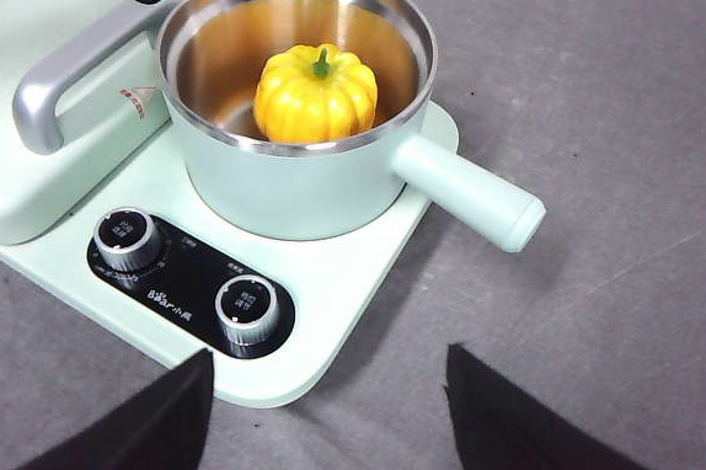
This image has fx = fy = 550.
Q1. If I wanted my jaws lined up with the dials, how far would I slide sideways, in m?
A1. Left: 0.04 meters

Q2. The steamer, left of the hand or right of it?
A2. Left

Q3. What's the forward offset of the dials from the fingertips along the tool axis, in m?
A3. 0.15 meters

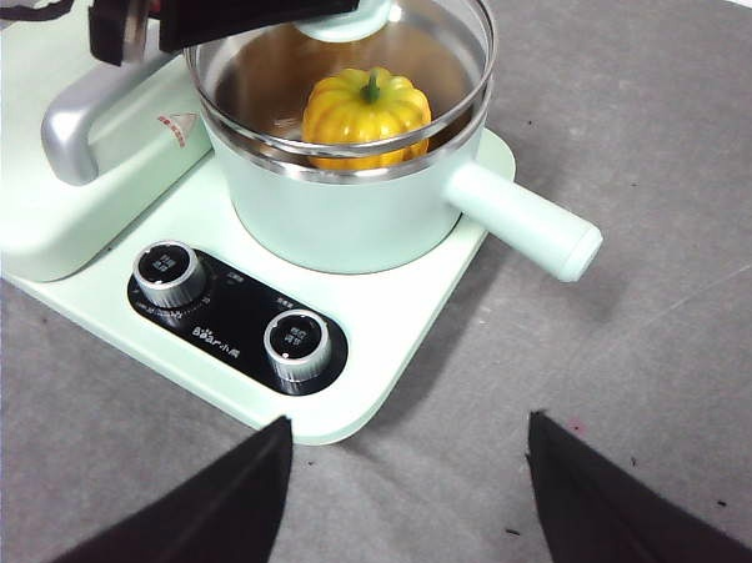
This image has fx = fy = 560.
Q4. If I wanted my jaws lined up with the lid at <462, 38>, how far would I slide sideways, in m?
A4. Right: 0.03 meters

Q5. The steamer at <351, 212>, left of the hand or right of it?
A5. Left

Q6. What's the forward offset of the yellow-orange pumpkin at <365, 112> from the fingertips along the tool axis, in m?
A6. 0.25 meters

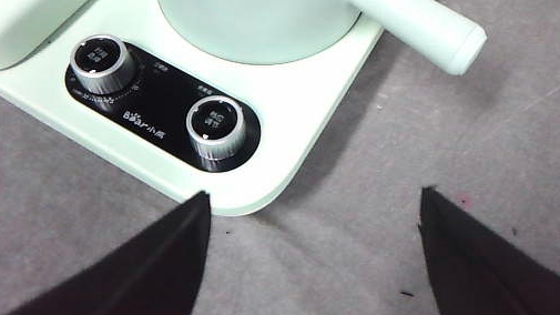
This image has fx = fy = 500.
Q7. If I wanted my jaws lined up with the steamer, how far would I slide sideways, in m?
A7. Left: 0.03 meters

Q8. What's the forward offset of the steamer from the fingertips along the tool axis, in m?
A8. 0.18 meters

